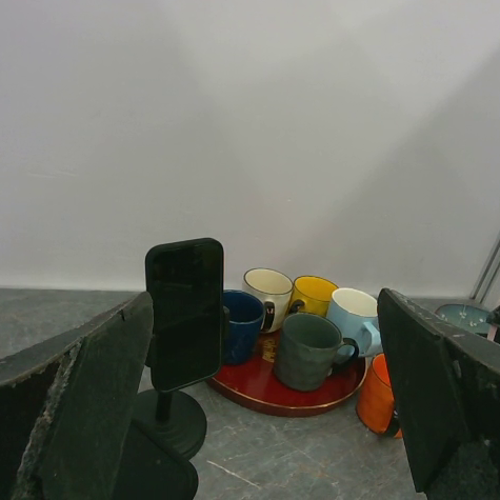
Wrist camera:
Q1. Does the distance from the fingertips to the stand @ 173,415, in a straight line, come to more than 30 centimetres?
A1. Yes

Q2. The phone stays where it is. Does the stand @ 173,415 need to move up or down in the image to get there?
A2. up

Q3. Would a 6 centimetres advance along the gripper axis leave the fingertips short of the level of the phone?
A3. Yes

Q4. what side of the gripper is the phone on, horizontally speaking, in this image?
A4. left

